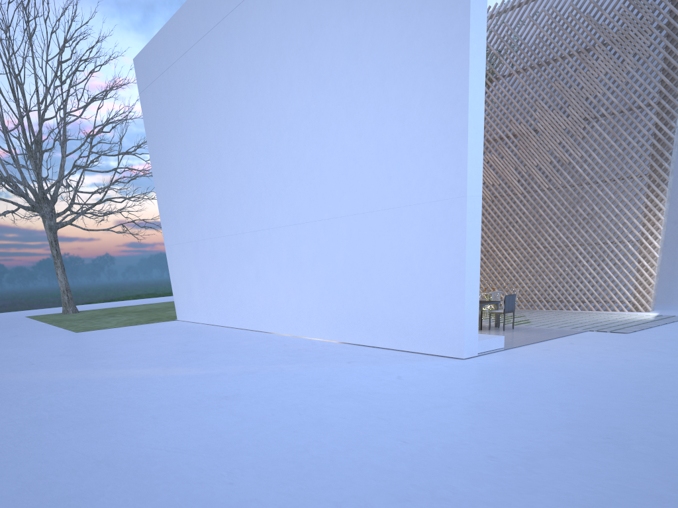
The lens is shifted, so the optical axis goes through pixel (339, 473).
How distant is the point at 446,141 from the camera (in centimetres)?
465

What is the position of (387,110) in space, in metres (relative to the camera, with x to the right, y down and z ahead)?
(0.45, -3.38, 5.09)

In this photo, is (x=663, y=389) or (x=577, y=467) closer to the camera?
(x=577, y=467)

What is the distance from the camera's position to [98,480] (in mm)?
2791

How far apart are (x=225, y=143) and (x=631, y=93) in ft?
17.4

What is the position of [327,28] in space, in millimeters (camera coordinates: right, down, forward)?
(-116, -4439, 5432)

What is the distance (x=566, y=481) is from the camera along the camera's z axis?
2.39m

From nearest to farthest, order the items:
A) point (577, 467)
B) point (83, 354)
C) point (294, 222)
1. point (577, 467)
2. point (294, 222)
3. point (83, 354)

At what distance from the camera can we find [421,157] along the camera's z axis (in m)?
4.91

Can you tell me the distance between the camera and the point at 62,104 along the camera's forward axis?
12.3 meters

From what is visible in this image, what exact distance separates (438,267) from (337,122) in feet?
6.77

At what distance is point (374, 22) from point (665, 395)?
4.24 meters

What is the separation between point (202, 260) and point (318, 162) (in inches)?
150

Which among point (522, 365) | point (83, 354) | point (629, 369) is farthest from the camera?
point (83, 354)

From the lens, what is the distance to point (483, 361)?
5009mm

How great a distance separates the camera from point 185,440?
3.33 metres

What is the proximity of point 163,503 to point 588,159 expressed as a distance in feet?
25.6

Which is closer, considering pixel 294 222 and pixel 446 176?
pixel 446 176

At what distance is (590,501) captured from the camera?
7.21 ft

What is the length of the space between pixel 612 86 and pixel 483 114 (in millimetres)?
3867

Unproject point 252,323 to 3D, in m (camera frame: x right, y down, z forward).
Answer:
(-1.33, -2.31, 8.39)

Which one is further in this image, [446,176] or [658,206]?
[658,206]

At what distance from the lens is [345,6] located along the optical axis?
517 centimetres
